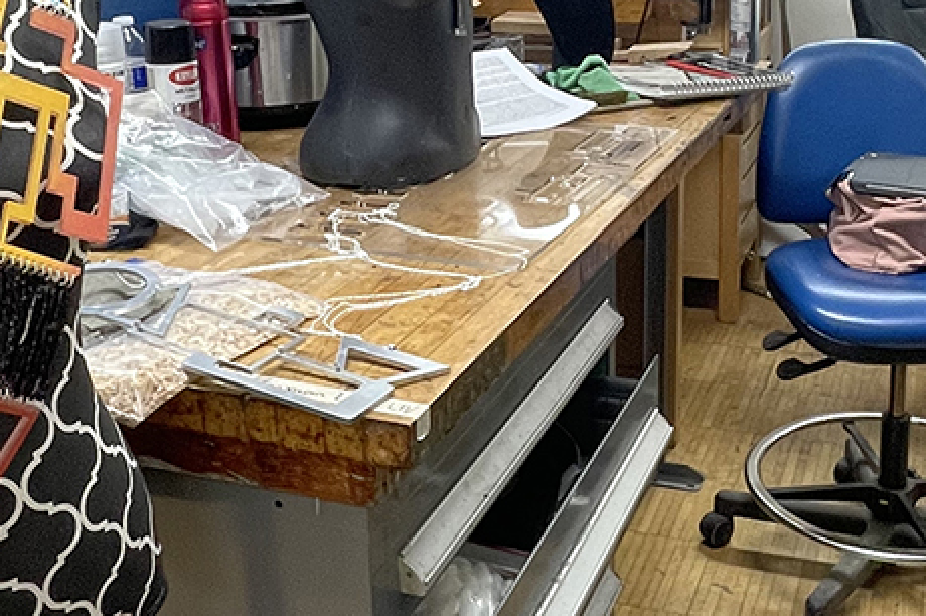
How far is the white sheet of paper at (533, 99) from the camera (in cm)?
150.8
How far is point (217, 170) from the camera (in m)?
1.206
